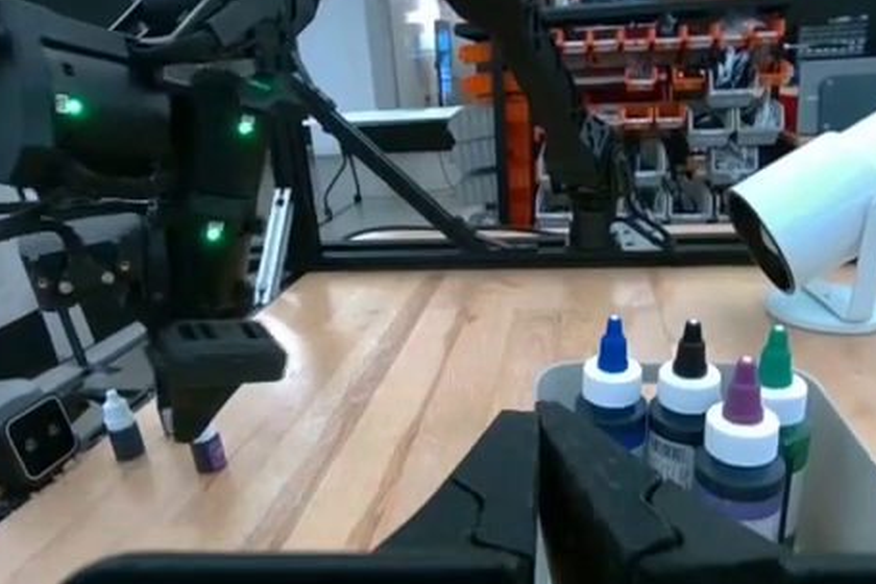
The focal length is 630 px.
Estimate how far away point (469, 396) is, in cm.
47.7
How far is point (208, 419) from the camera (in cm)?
37.2
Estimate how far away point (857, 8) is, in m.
3.51
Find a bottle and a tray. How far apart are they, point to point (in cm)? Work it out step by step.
Bottle: pixel (742, 469), depth ≈ 23.9 cm
Tray: pixel (857, 517), depth ≈ 25.2 cm
Offset across the image ≈ 5.8 cm
Depth offset = 25.2 - 23.9 = 1.3 cm
Straight-line distance = sqrt(offset across the image^2 + depth offset^2) = sqrt(5.8^2 + 1.3^2) = 5.9 cm
